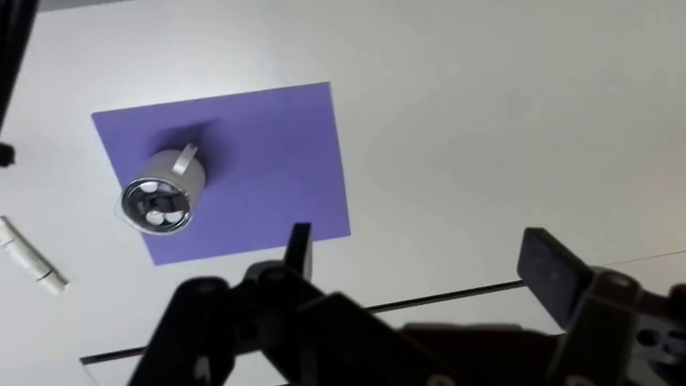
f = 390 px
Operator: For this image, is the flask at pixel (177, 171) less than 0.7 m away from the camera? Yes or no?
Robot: Yes
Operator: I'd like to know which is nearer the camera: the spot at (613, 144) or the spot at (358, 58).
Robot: The spot at (358, 58)
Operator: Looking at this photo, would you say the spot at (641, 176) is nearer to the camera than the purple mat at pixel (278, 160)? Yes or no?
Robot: No
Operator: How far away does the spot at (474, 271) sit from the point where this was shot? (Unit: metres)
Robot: About 0.742 m
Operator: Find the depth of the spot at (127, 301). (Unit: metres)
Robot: About 0.673 m
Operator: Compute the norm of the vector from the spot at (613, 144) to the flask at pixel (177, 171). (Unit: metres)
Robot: About 0.678 m
